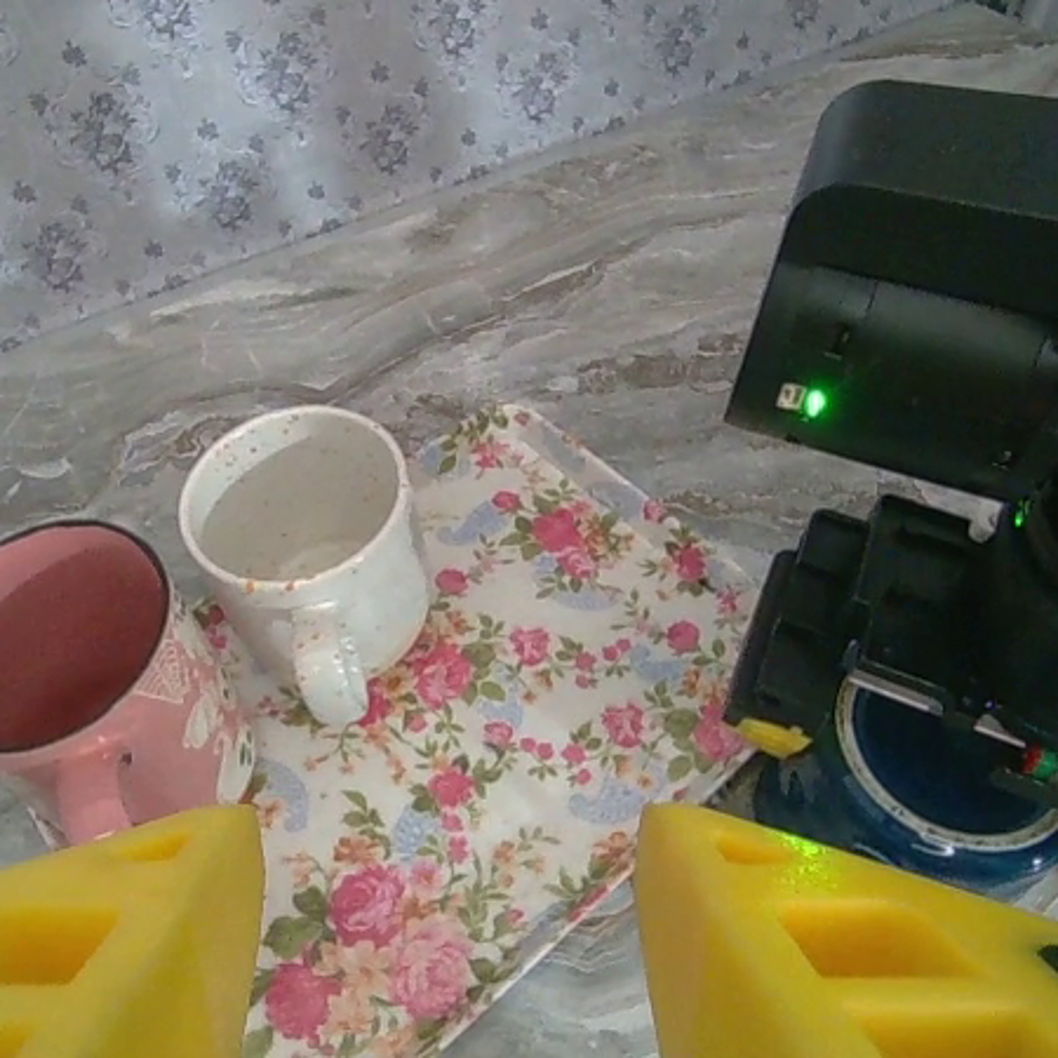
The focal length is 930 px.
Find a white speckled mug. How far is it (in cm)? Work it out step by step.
Location: (295, 513)
Edges: (251, 422), (387, 666)
Apparent size = √((387 - 251)² + (666 - 422)²) = 279 px
Actual size ≈ 11.6 cm
Depth = focal length · actual size / apparent size = 930 · 11.6 / 279 = 38.7 cm
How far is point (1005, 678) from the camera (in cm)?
22.0
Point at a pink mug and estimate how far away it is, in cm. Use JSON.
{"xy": [64, 666], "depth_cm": 35.5}
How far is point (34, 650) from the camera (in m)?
0.340
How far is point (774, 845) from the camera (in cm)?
7.9
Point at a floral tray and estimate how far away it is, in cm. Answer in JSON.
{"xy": [447, 831], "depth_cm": 36.1}
